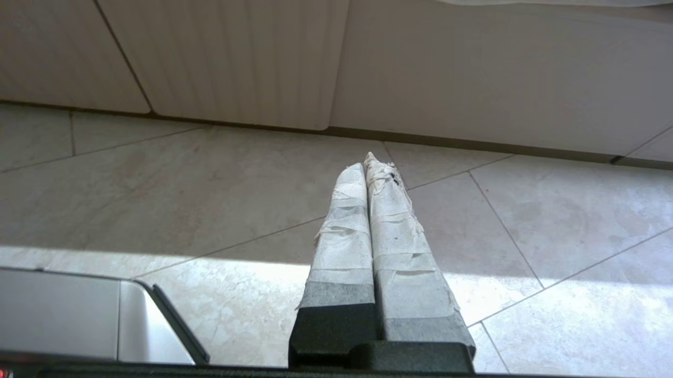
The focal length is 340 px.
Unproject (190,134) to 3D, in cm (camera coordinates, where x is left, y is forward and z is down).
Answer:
(37.7, 84.8, -14.3)

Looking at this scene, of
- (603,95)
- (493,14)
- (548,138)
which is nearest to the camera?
(493,14)

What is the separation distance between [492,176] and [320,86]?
51.9cm

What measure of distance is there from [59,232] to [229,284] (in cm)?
37.9

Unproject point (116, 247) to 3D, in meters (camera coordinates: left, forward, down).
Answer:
(0.466, 0.697, 0.119)

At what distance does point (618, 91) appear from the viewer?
0.72m

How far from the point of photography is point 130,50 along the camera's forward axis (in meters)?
0.64

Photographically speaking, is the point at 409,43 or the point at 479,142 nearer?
the point at 409,43

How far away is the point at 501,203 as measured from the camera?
2.848 ft

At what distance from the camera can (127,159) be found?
2.605 feet

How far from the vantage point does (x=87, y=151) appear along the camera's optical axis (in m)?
0.79

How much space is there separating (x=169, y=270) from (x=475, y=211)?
28.26 inches

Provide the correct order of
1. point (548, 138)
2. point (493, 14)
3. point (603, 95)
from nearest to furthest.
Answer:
1. point (493, 14)
2. point (603, 95)
3. point (548, 138)

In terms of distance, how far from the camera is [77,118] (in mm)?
824

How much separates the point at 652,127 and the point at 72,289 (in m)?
1.21

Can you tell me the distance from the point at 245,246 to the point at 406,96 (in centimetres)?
48.6

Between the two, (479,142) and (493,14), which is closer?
(493,14)

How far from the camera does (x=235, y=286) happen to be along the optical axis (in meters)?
0.69

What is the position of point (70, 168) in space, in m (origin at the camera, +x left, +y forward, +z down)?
(0.620, 0.765, -0.052)

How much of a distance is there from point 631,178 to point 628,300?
38.8 centimetres

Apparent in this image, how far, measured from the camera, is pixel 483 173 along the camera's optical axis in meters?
0.90

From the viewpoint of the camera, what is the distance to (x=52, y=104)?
0.78 meters

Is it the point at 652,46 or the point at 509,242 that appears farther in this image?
the point at 509,242
